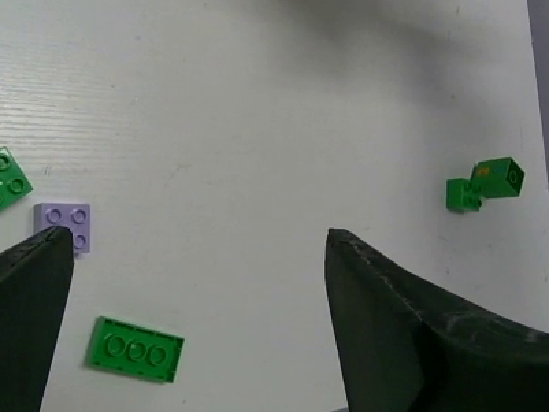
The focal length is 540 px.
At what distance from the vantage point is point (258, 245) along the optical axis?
441mm

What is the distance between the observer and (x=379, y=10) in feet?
1.83

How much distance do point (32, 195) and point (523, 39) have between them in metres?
0.67

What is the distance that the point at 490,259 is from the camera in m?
0.64

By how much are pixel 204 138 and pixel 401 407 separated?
1.126ft

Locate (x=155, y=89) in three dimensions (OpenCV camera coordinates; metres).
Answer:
(-0.089, -0.087, 0.391)

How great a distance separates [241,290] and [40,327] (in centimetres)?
31.1

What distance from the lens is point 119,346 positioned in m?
0.35

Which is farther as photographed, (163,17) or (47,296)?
(163,17)

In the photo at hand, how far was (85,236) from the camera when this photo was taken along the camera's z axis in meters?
0.33

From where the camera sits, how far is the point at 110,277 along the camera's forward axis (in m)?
0.36

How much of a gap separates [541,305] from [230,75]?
19.95 inches

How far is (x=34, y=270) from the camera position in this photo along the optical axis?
11.5cm

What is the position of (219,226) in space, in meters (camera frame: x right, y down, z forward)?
(-0.043, 0.016, 0.419)

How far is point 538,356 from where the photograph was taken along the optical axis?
6.6 centimetres

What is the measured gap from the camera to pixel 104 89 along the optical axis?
367 millimetres

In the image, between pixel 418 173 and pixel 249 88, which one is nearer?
pixel 249 88

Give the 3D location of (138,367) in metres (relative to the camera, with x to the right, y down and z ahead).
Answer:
(-0.092, 0.110, 0.363)

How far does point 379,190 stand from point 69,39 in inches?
12.60

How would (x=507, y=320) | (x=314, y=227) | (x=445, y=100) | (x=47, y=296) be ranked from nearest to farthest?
(x=507, y=320), (x=47, y=296), (x=314, y=227), (x=445, y=100)

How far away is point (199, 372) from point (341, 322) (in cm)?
29.1

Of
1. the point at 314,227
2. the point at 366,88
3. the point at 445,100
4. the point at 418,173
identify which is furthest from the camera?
the point at 445,100

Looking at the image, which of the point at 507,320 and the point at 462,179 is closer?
the point at 507,320
